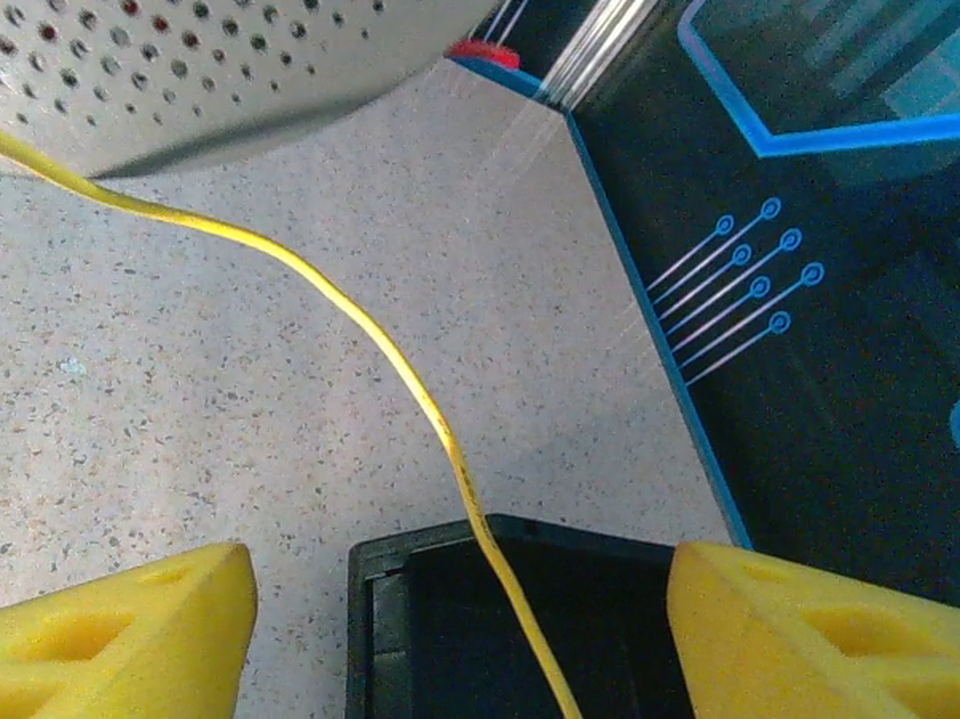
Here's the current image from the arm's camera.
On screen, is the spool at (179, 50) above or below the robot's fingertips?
above

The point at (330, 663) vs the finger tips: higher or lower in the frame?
lower

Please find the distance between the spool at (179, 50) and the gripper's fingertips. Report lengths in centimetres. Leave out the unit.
9

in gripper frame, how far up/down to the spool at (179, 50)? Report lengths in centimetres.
up 7

